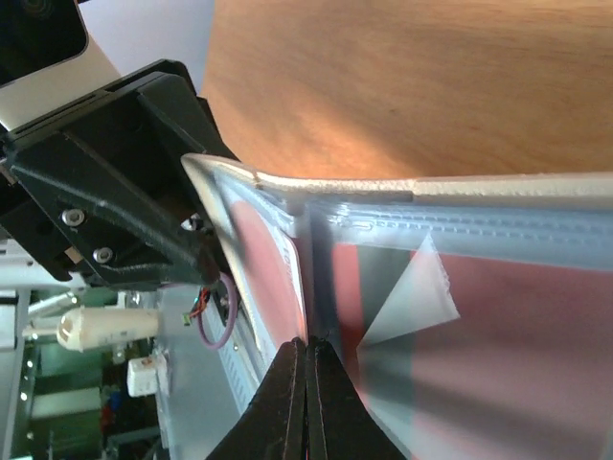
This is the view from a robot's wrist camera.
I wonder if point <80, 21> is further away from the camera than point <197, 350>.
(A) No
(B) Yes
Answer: (A) No
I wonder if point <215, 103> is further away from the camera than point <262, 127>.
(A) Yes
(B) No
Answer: (A) Yes
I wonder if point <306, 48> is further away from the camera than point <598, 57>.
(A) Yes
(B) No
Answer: (A) Yes
